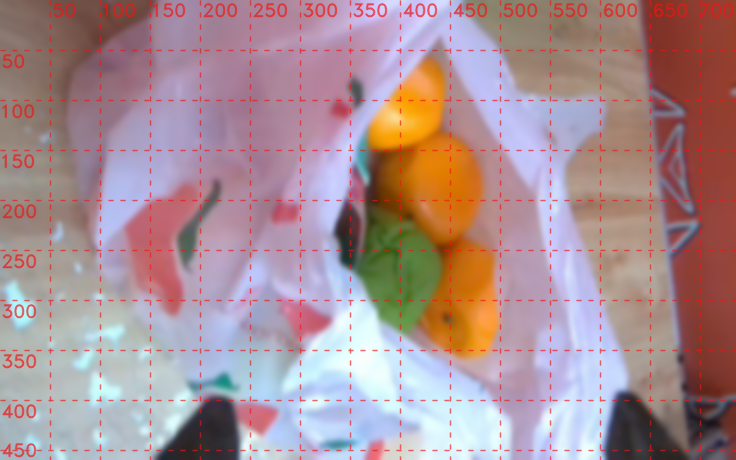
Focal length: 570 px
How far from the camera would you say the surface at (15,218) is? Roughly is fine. About 291 millimetres.
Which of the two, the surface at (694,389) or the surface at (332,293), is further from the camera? The surface at (694,389).
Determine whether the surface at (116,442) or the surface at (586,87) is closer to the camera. The surface at (116,442).
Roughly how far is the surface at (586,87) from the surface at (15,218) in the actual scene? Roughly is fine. About 503 millimetres.
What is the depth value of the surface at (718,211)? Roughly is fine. About 684 millimetres.
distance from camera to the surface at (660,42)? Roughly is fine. About 712 millimetres.
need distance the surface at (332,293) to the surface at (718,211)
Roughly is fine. About 691 millimetres.
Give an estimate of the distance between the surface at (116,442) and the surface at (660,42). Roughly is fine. About 728 millimetres.
